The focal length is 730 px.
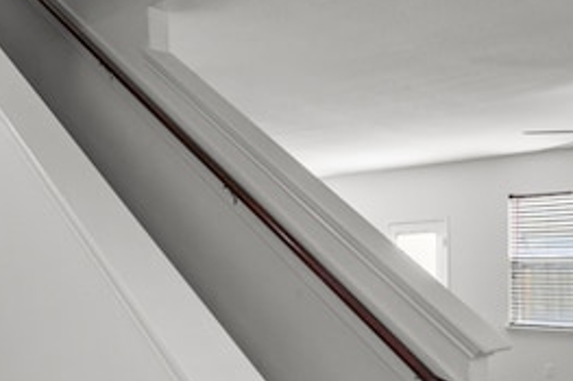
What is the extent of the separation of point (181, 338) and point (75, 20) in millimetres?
2645

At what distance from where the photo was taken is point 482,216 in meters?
8.15

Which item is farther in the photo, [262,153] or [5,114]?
[262,153]

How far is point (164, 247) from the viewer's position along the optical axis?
10.8 ft

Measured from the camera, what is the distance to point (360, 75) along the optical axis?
15.9ft

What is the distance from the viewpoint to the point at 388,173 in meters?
9.15

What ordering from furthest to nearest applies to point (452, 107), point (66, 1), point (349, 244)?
1. point (452, 107)
2. point (66, 1)
3. point (349, 244)

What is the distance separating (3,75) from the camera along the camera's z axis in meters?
2.35

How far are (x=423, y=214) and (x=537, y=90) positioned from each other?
362cm

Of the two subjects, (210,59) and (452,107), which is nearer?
(210,59)

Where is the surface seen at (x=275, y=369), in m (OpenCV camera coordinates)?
(-0.04, 0.71, 2.84)

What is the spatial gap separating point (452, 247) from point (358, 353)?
6.08 metres

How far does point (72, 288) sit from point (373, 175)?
7.66 meters

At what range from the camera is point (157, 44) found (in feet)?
12.1

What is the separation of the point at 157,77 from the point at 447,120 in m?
3.44

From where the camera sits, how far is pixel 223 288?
9.96 feet

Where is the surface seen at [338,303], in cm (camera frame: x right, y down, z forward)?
(19, 41, 257)

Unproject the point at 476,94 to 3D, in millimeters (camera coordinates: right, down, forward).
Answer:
(1343, -656, 5340)

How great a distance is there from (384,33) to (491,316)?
15.9 ft

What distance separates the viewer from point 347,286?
2.52 m

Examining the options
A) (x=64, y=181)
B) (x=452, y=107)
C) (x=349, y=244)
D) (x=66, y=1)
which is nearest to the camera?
(x=64, y=181)

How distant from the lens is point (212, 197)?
307cm

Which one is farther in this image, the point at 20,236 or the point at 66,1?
the point at 66,1
